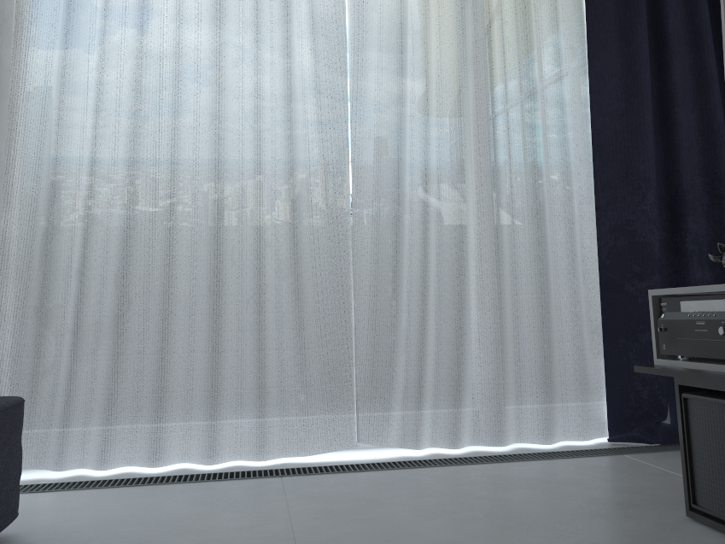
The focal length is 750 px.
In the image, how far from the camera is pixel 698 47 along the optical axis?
279 cm

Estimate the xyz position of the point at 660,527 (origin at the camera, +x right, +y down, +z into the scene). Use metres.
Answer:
(0.63, 0.54, 1.64)

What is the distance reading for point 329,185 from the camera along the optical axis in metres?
2.58

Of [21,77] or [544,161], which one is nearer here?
[21,77]

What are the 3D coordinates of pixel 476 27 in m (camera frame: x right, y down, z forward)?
(0.43, -0.91, 2.73)

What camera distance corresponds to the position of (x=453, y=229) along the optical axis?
263 centimetres

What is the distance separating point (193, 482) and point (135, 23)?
4.86 ft

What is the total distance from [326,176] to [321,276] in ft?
1.12

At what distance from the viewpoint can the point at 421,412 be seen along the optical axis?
2568 millimetres

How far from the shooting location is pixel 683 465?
1.70 metres

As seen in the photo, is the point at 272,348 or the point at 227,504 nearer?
the point at 227,504

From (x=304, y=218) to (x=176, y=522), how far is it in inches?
42.6

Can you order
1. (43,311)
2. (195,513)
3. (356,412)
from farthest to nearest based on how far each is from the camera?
(356,412) → (43,311) → (195,513)

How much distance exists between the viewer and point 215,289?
247 cm

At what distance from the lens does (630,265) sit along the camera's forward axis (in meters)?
2.71

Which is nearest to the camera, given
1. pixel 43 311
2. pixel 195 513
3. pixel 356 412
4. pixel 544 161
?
pixel 195 513

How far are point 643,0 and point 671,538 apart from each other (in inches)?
79.3

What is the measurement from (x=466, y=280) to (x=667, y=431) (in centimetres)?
89

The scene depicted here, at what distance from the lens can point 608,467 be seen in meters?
2.27

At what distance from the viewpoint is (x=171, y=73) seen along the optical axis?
8.29 ft

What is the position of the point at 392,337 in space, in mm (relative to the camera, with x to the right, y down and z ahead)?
(100, 217, 2555)

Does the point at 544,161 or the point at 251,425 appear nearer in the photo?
the point at 251,425

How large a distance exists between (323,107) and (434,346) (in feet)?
3.00
